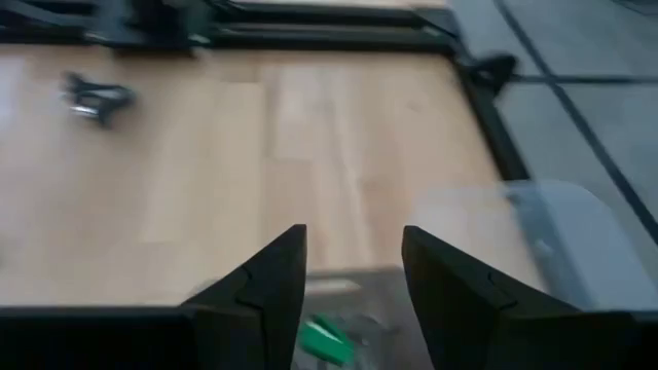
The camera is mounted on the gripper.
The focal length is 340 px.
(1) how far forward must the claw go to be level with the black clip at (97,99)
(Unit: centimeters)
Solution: 24.0
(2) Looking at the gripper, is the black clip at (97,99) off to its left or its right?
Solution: left
